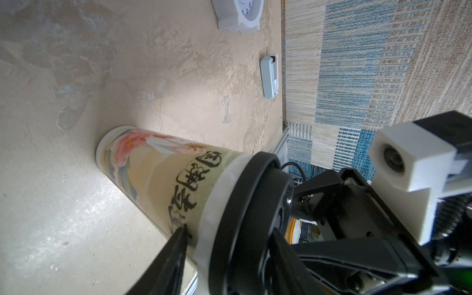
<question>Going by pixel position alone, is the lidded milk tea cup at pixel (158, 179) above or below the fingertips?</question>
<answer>above</answer>
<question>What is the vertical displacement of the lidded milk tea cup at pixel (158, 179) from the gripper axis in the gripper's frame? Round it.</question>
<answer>2 cm up</answer>
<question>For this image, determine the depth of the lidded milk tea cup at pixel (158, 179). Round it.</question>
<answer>about 11 cm</answer>
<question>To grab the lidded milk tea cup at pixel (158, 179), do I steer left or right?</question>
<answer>left</answer>
